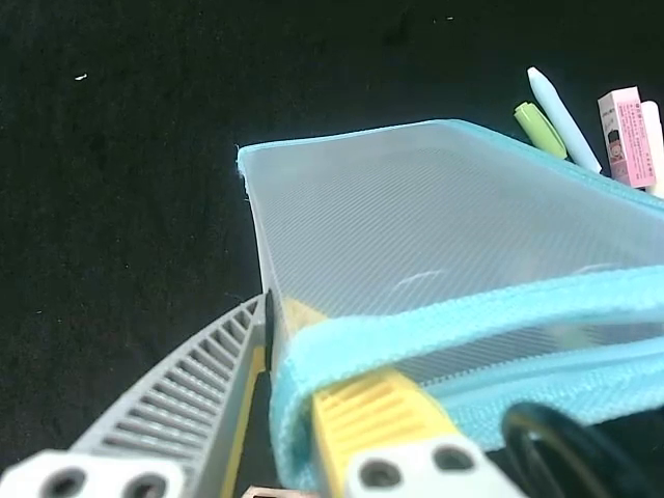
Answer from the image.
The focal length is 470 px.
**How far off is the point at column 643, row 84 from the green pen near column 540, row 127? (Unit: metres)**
Around 0.068 m.

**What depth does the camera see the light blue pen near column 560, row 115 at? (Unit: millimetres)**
It's 289 mm away.

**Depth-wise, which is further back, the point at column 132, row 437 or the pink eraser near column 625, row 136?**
The pink eraser near column 625, row 136 sits farther back.

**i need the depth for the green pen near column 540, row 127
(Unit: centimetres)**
The depth is 29.1 cm.

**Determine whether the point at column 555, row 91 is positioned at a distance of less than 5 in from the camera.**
Nope

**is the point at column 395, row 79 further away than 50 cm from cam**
Nope

